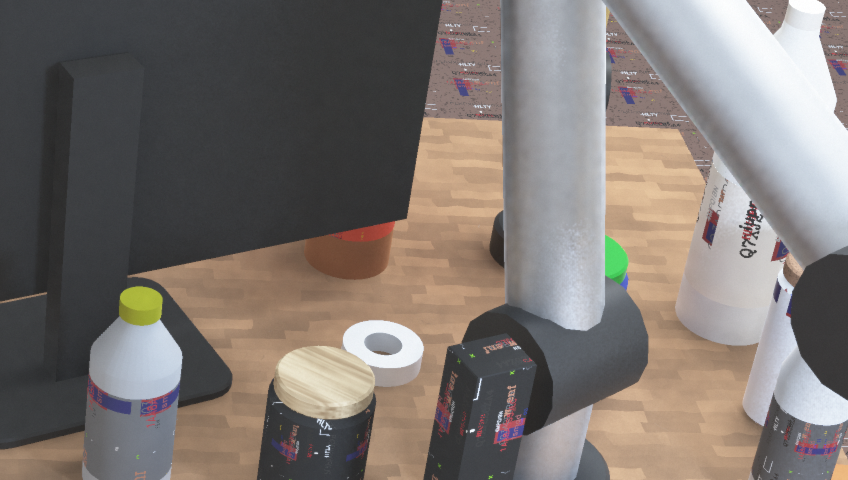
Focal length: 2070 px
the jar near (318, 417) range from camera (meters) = 1.47
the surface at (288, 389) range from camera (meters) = 1.48
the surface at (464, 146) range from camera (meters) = 2.04
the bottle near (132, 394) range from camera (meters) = 1.47
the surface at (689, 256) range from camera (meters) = 1.82
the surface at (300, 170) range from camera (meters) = 1.67
